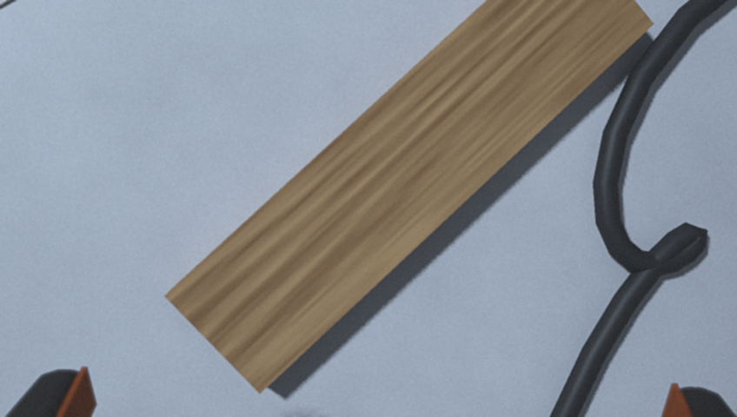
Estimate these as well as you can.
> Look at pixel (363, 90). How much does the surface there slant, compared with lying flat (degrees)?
0 degrees
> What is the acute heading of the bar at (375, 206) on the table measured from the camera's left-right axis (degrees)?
42 degrees
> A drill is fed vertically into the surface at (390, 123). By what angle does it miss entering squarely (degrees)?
0 degrees
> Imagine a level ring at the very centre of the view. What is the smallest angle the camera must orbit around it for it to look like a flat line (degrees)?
82 degrees
